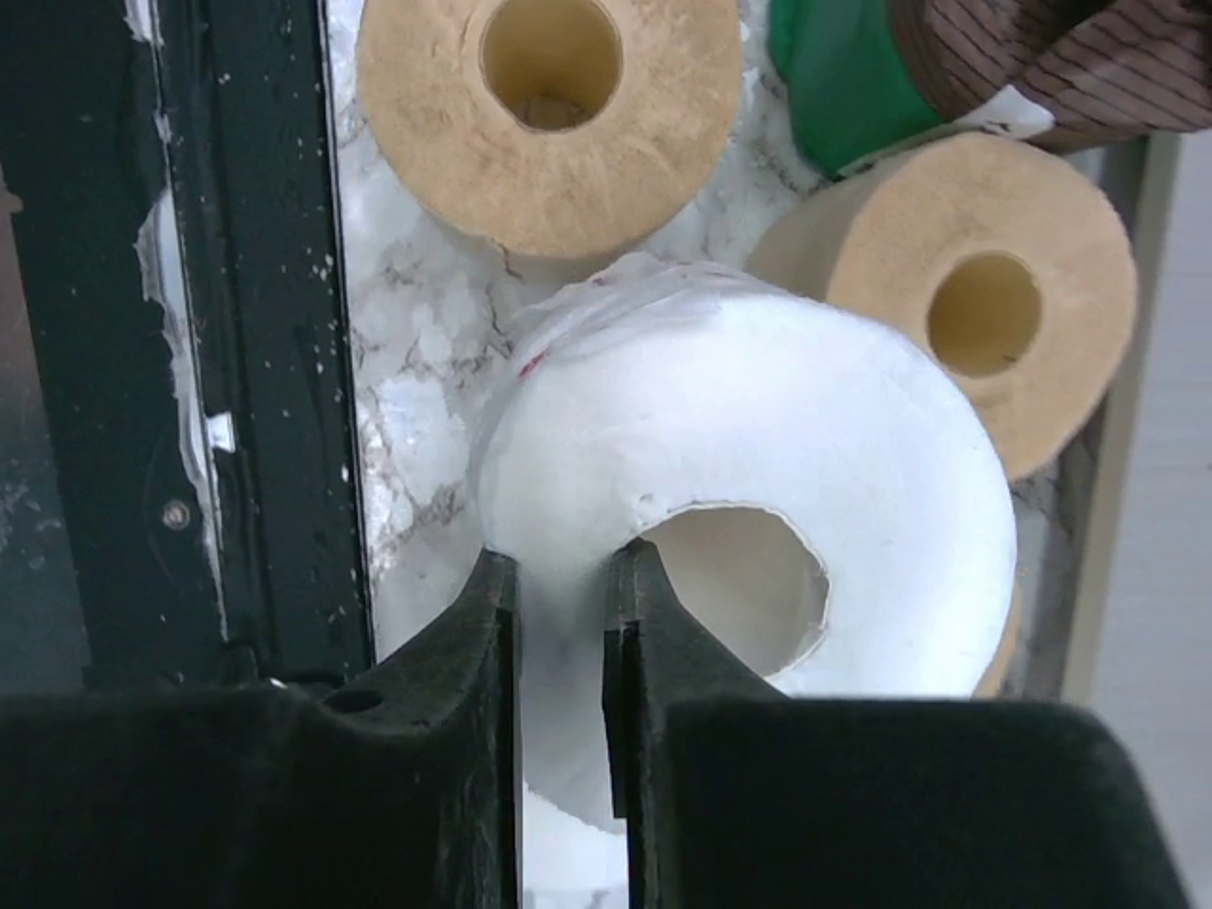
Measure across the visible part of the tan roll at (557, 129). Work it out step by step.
Actual size ≈ 10.4 cm
Endpoints: (372, 129), (728, 129)
Size in the image = 728 − 372 = 356 px
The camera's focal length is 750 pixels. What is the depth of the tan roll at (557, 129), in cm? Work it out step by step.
Depth = focal length × actual size / size in the image = 750 × 10.4 / 356 = 21.9 cm
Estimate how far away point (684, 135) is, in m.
0.221
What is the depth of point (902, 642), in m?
0.146
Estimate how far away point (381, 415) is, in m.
0.331
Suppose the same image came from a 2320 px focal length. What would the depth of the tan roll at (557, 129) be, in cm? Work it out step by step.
Depth = focal length × actual size / size in the image = 2320 × 10.4 / 356 = 67.8 cm
